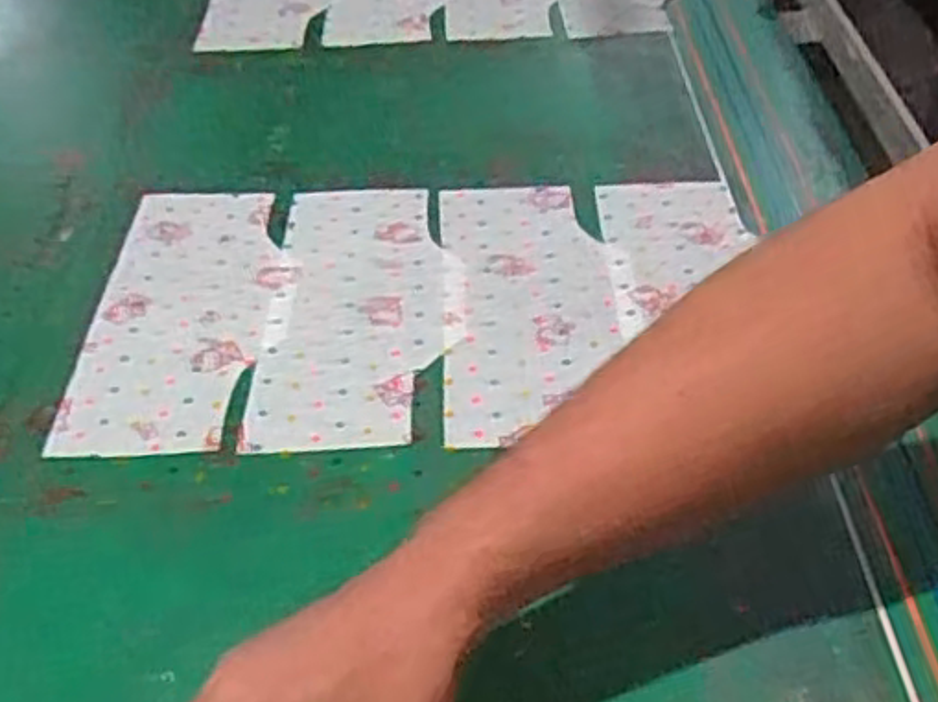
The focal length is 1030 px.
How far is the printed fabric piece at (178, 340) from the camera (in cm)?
70.6
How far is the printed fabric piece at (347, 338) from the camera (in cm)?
70.8
